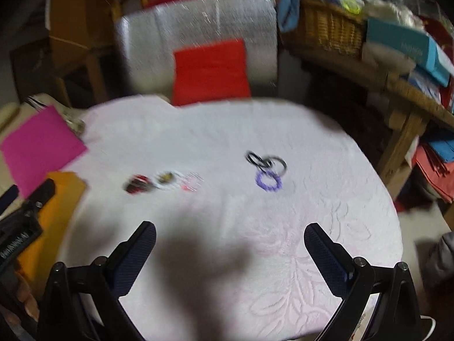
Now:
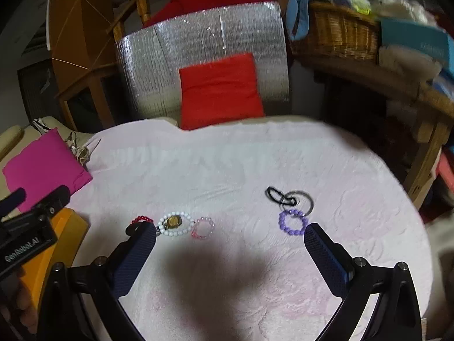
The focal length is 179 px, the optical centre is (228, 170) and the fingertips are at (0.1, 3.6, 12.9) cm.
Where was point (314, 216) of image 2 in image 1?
[286, 176]
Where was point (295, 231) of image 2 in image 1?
[270, 187]
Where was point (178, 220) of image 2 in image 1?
[170, 176]
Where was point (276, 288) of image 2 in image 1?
[252, 230]
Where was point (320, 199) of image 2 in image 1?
[292, 164]
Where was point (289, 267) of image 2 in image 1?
[264, 214]
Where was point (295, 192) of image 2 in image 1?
[271, 157]
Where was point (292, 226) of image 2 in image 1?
[267, 183]
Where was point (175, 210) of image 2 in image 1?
[168, 169]
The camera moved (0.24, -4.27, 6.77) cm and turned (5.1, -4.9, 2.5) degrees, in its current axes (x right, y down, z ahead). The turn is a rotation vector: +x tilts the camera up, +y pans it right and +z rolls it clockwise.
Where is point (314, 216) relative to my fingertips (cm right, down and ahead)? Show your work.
Same point in image 1: (286, 176)
Lens distortion: too large to triangulate
Depth by eye ≈ 29.2 cm
Right of the camera ≈ 15.8 cm
Down from the camera ≈ 8.4 cm
Offset = (right, down, depth) - fingertips = (15.8, 8.4, 29.2) - (0.1, 3.6, 12.9) = (15.7, 4.8, 16.3) cm
Between the fingers? no
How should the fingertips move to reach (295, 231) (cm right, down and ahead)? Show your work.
Same point in image 1: (270, 187)
Lens distortion: too large to triangulate
Depth by eye ≈ 27.7 cm
Right of the camera ≈ 11.5 cm
Down from the camera ≈ 10.3 cm
Offset = (right, down, depth) - fingertips = (11.5, 10.3, 27.7) - (0.1, 3.6, 12.9) = (11.4, 6.7, 14.8) cm
Between the fingers? no
